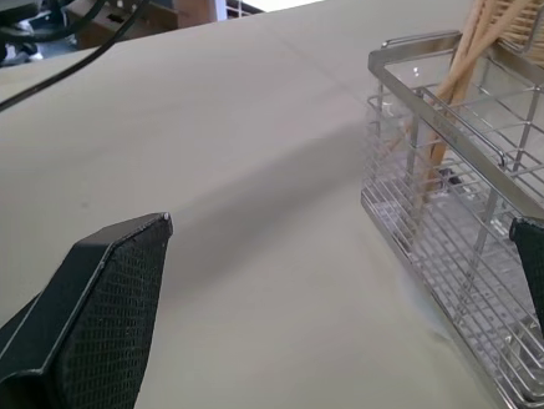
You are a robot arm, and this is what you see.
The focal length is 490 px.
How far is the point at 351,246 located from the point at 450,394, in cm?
about 13.0 cm

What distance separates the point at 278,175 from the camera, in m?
about 0.452 m

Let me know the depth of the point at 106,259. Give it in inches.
about 2.9 in

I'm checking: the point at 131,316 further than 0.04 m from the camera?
yes

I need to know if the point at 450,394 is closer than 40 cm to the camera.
yes

